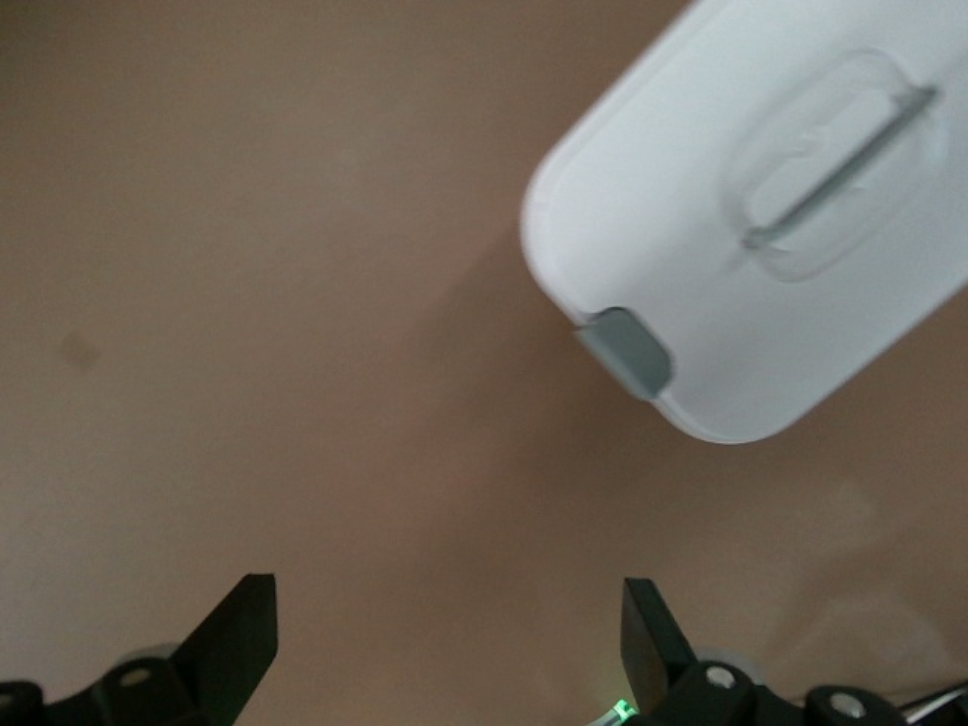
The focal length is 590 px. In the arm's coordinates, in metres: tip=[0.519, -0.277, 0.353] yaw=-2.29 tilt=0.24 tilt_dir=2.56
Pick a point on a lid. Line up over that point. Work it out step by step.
Lid: at (713, 289)
Spot straight below the gripper: (461, 308)
Gap right in the picture ≈ 0.156 m
Gap up in the picture ≈ 0.041 m
Picture right, in the arm's axes = (cos(yaw), sin(yaw)) = (cos(-2.29), sin(-2.29)) = (-0.659, -0.752)
Picture up, in the arm's axes = (-sin(yaw), cos(yaw)) = (0.752, -0.659)
Move = gap right * picture right + gap up * picture up = 0.156 * (-0.659, -0.752) + 0.041 * (0.752, -0.659) = (-0.072, -0.144) m
New position = tip + move = (0.519, -0.277) + (-0.072, -0.144) = (0.447, -0.421) m
Length of the move = sqrt((-0.072)^2 + (-0.144)^2) = 0.161 m
Lined up to begin with (within 0.02 m)? 0.161 >= 0.02, so no
